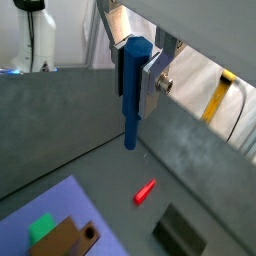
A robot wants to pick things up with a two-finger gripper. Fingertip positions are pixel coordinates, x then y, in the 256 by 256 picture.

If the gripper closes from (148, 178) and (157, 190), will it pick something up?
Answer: No

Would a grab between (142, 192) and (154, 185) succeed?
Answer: No

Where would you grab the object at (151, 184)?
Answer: [[140, 186], [150, 199]]

